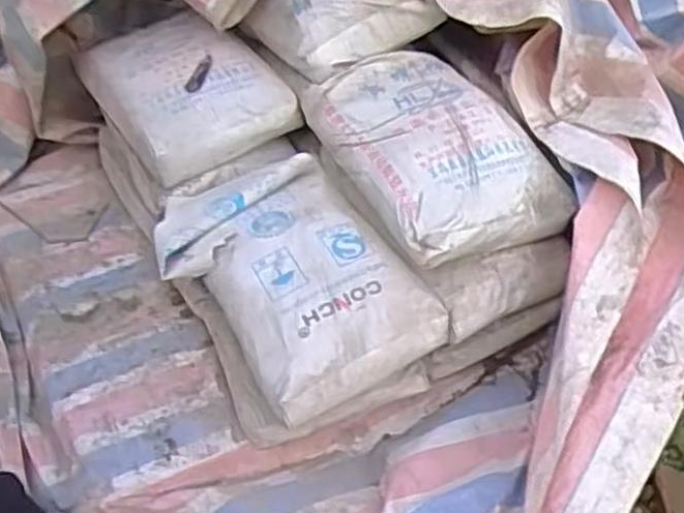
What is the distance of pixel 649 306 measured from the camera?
158.1 cm

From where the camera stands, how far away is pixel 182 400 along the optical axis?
1736 millimetres

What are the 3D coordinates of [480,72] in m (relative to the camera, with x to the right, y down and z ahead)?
(0.331, -0.439, 1.932)

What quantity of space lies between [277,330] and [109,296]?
1.805 feet

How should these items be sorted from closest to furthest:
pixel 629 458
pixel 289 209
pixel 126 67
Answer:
1. pixel 629 458
2. pixel 289 209
3. pixel 126 67

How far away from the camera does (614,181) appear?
152.9 cm

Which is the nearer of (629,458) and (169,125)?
(629,458)

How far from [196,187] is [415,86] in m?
0.544

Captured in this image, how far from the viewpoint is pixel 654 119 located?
1.570m

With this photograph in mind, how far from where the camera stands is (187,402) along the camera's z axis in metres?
1.734

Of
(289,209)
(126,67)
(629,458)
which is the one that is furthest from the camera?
(126,67)

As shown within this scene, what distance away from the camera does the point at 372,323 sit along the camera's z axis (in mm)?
1594

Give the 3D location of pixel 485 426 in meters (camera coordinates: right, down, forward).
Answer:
(0.302, 0.357, 1.710)

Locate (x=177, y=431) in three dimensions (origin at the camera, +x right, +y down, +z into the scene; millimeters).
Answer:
(-336, 358, 1680)

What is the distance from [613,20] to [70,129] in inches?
55.18

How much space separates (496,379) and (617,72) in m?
0.723

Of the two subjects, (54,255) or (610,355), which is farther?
(54,255)

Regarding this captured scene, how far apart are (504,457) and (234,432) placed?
1.800ft

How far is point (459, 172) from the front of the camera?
1610mm

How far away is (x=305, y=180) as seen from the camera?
5.917 ft

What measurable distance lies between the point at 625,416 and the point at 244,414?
741 millimetres

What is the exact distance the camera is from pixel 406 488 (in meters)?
1.630

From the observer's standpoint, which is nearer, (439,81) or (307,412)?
(307,412)
